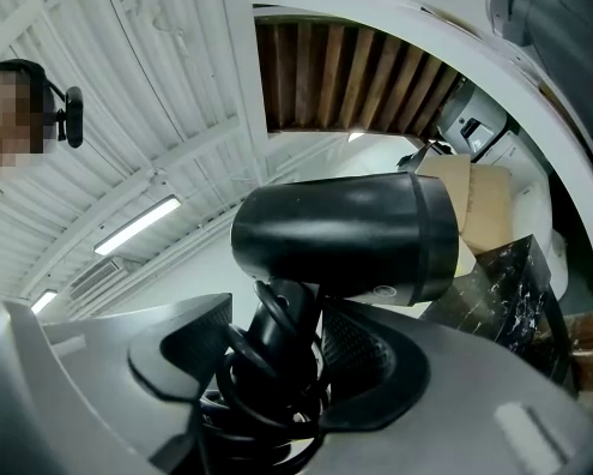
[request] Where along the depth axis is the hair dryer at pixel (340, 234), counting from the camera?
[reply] It's 0.08m away.
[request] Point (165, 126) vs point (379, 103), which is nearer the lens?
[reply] Point (165, 126) is closest.
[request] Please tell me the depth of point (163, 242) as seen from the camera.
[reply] 2.59m.
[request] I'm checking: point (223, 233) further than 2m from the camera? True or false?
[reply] True
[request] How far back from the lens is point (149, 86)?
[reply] Around 0.86m.
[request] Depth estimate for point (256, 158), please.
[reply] I'd estimate 2.07m.
